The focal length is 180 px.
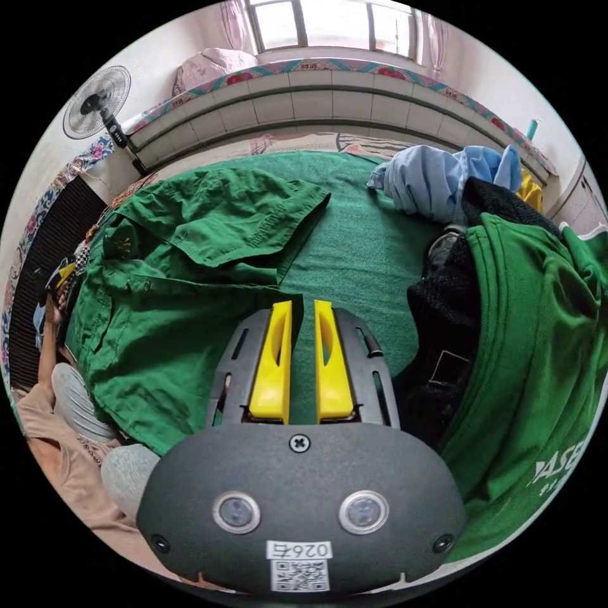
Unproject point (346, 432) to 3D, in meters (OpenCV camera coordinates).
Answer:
(0.012, 0.038, 0.047)

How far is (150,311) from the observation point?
279mm

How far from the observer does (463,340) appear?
12.0 cm

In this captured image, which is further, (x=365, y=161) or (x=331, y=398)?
(x=365, y=161)

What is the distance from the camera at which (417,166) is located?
23.8 centimetres

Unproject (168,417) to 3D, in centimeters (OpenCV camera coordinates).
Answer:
(-24.2, 18.8, 22.0)

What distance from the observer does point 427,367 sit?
0.156 meters

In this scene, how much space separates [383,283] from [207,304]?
292 mm

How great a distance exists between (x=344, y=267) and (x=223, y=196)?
12.81 inches

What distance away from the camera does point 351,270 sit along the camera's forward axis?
291 millimetres

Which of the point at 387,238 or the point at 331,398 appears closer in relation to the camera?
the point at 331,398

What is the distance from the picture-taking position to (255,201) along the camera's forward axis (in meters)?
0.334

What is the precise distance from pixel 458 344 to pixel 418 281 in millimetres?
181

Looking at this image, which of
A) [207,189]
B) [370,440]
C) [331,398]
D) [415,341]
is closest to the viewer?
[370,440]

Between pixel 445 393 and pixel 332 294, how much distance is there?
20.7 centimetres

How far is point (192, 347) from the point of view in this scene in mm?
265

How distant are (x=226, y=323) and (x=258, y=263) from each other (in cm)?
11.3

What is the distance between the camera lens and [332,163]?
383 millimetres

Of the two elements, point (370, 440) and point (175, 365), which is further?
point (175, 365)

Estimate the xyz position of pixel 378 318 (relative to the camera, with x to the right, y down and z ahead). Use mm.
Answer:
(112, 14, 264)

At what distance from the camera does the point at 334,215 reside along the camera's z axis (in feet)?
1.095

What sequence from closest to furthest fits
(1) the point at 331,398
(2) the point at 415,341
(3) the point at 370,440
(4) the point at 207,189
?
(3) the point at 370,440 → (1) the point at 331,398 → (2) the point at 415,341 → (4) the point at 207,189

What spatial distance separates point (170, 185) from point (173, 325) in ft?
1.326
